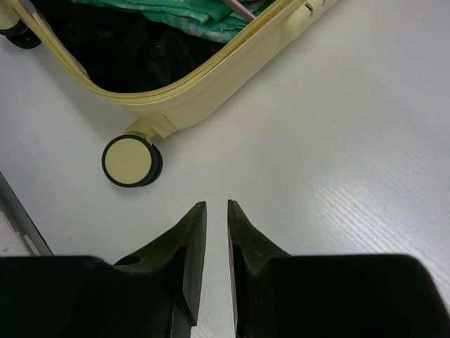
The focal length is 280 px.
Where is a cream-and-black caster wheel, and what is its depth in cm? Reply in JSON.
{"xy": [131, 161], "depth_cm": 27.8}
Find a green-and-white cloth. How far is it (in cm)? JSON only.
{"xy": [207, 19], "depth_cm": 30.4}
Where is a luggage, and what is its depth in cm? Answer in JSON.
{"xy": [167, 109], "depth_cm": 24.4}
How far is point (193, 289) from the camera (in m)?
0.093
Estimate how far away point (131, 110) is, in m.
0.248
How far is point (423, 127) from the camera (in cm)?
29.3
